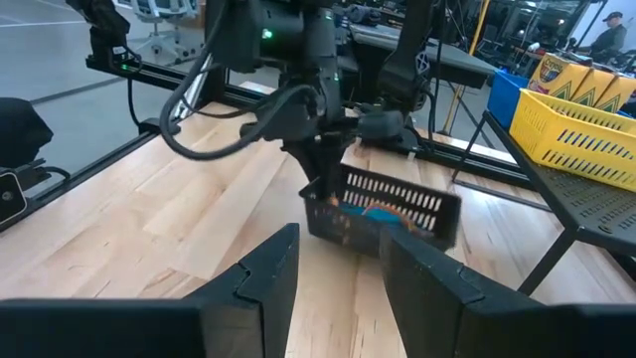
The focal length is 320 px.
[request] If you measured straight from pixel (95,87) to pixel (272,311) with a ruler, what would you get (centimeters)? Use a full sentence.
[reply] The 3D distance between pixel (95,87) and pixel (272,311) comes to 310.1 cm.
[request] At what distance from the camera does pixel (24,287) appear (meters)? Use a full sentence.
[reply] Pixel (24,287) appears at a camera distance of 0.257 m.
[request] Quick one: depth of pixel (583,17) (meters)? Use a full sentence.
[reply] Looking through the camera, pixel (583,17) is about 3.931 m away.
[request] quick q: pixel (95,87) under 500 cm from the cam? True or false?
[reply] True
